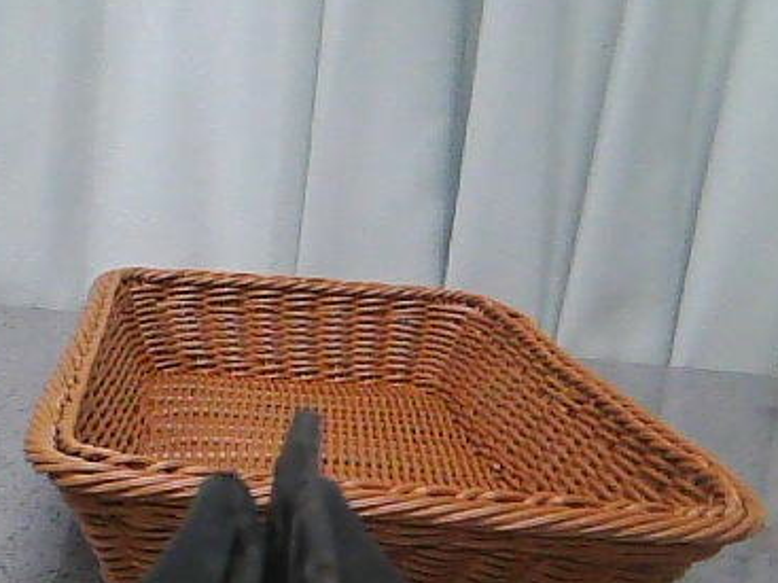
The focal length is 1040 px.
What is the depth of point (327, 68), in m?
0.755
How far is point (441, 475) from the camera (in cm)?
48.7
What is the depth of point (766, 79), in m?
0.780
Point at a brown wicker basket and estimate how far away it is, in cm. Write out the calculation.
Position in the image: (528, 499)
Opposite edges: (34, 416), (754, 498)
Span in pixels = sqrt((754 - 34)**2 + (498 - 416)**2) = 725 px
Real span ~ 23.8 cm
Distance = focal length * real span / span in pixels = 1040 * 23.8 / 725 = 34.1 cm
